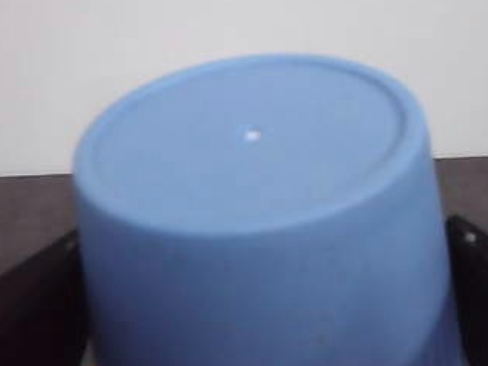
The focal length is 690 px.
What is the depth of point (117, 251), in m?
0.10
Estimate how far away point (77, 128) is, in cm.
66.4
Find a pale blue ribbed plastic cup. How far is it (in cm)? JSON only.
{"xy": [263, 231], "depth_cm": 9.1}
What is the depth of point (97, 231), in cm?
10.0
